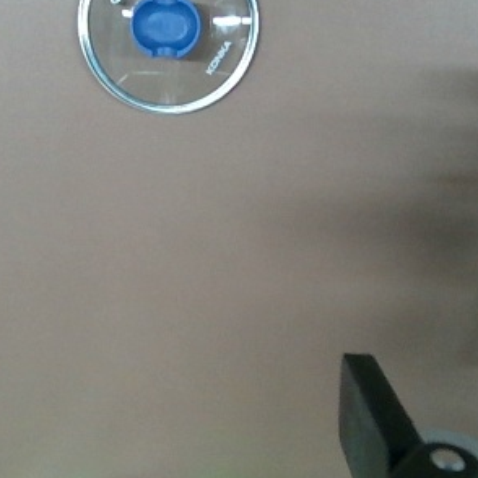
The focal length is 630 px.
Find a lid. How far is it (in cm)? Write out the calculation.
Location: (166, 23)
Endpoints: (78, 22), (257, 22)
Apparent size = 257 - 78 = 179 px
Real size ≈ 17.3 cm
Distance from the camera = focal length × real size / apparent size = 630 × 17.3 / 179 = 60.9 cm
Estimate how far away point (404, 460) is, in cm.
11.1
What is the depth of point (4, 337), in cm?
68.0
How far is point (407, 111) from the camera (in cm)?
61.9
